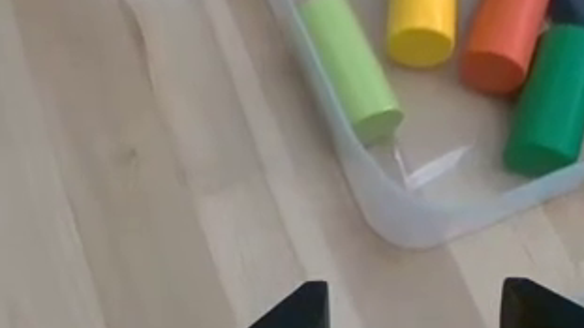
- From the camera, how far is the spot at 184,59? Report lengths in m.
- 0.29 m.
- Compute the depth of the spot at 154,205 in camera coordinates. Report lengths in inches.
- 10 in.
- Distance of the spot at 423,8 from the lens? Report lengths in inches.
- 10 in.
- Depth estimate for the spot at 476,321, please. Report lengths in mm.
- 241 mm.
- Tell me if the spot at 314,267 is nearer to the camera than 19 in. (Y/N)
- Y.
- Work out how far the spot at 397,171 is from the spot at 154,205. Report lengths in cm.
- 11 cm.
